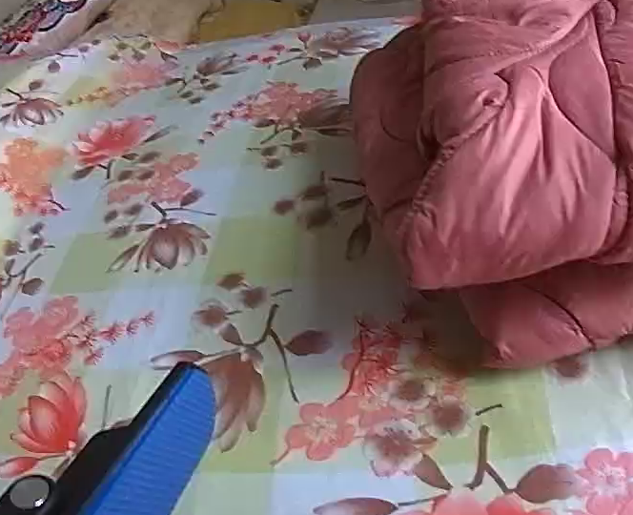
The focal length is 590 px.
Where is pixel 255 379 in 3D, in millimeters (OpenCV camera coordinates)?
(-29, 55, 267)

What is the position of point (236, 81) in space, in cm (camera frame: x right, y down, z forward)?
(-7.5, -15.2, 50.4)

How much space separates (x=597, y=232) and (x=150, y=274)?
0.797 feet

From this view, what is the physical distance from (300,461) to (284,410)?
26mm

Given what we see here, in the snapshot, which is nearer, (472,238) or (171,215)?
(472,238)

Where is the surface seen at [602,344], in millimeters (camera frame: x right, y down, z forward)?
(114, 37, 217)

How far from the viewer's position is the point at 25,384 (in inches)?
11.07

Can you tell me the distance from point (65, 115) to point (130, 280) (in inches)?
9.92

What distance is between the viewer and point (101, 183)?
0.42 metres

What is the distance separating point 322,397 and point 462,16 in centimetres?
19.6

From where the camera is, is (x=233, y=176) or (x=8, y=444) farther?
(x=233, y=176)

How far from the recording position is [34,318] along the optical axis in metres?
0.32

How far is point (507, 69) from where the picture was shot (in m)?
0.22

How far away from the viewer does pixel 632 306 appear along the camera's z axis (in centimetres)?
21.1

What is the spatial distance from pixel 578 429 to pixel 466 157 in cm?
11.9

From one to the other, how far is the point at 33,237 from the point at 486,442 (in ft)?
1.05

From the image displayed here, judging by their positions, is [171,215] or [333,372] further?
[171,215]

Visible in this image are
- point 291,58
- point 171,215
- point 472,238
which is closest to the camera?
point 472,238

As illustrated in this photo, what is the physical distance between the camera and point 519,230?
0.18 metres

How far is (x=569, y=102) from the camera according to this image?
0.651 ft

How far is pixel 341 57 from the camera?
19.62 inches

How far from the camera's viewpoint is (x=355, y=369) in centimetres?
26.0

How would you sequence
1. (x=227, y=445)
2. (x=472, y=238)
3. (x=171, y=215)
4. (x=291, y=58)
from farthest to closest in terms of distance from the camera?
(x=291, y=58) > (x=171, y=215) > (x=227, y=445) > (x=472, y=238)
